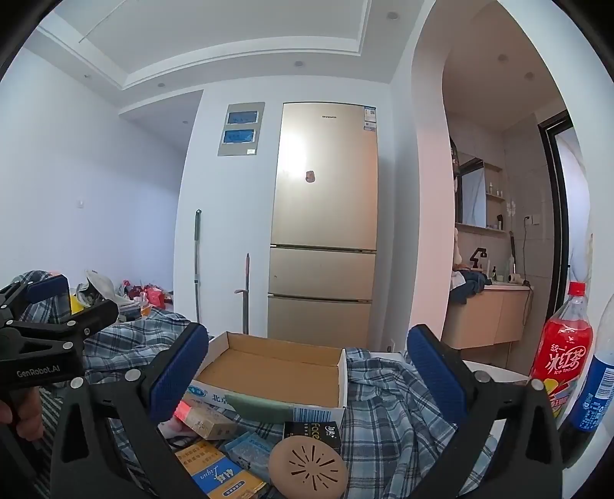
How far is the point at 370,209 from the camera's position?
112.1 cm

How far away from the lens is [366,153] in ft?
3.651

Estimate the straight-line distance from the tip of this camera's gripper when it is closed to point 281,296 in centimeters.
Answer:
104.9

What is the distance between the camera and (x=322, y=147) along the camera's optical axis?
112.5 cm

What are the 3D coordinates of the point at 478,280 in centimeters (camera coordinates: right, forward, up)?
(101.2, 110.7, -13.9)

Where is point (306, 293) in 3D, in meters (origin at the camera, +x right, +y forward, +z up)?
(0.003, 1.150, -0.180)

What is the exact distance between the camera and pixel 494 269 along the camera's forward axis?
1.524 m

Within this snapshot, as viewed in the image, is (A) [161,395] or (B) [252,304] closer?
(A) [161,395]

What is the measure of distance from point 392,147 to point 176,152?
324.2 centimetres

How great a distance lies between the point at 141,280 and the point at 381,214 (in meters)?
3.104

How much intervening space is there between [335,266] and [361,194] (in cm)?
38.1

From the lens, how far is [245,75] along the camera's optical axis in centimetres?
162.2

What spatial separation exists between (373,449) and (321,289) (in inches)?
37.25

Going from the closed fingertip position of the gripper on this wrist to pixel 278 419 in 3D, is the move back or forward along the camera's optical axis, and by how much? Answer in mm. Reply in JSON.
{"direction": "forward", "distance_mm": 107}

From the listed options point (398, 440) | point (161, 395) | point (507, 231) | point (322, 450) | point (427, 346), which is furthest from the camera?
point (507, 231)

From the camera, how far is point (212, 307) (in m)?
1.715

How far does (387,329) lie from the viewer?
1561 millimetres

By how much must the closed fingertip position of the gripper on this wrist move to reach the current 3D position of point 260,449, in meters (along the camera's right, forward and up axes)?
(-0.046, 0.043, -0.155)

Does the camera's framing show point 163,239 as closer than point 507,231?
No

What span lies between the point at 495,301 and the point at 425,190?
2.767 feet

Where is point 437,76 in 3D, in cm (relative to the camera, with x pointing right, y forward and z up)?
(89.1, 105.3, 121.4)

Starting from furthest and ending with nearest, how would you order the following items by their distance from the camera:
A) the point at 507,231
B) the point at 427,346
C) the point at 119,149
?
the point at 119,149, the point at 507,231, the point at 427,346

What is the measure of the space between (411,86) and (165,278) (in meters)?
3.851

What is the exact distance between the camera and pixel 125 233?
237.4 centimetres

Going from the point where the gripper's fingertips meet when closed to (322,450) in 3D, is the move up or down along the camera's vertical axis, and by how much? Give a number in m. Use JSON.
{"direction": "down", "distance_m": 0.156}

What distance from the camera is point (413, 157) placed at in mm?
1241

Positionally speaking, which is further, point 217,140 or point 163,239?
point 163,239
